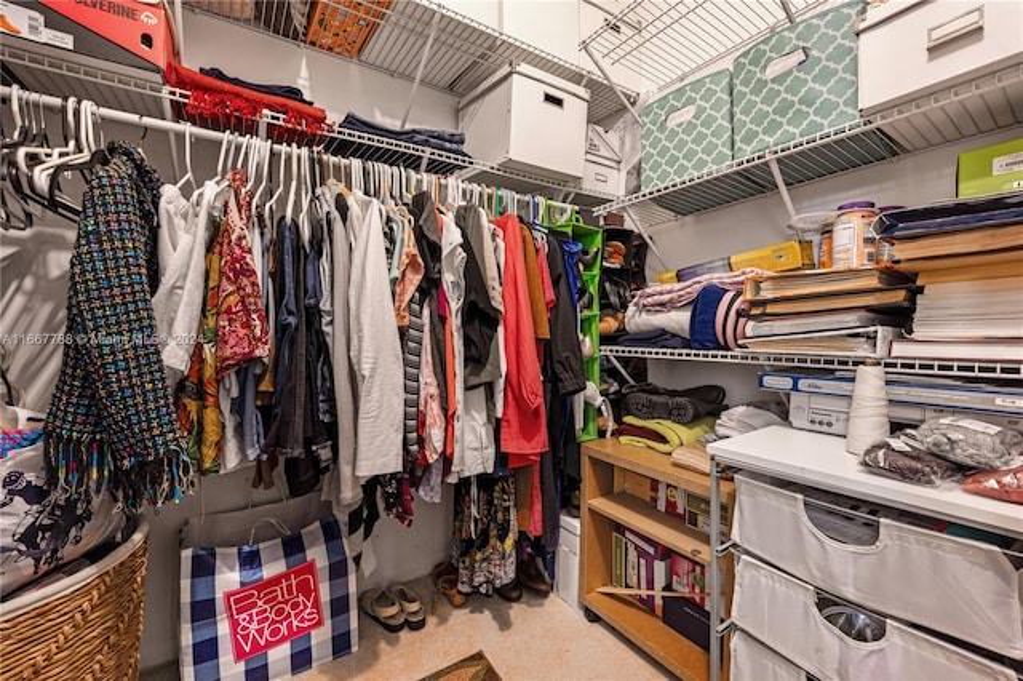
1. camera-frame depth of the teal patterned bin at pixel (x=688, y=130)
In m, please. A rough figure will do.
1.4
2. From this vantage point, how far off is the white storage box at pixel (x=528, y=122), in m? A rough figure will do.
1.5
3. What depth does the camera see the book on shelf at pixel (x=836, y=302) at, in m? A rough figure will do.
1.1
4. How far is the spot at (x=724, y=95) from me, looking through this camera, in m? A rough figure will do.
1.3
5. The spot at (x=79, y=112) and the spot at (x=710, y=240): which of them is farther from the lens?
spot at (x=710, y=240)
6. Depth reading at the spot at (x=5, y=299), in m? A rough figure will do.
1.2
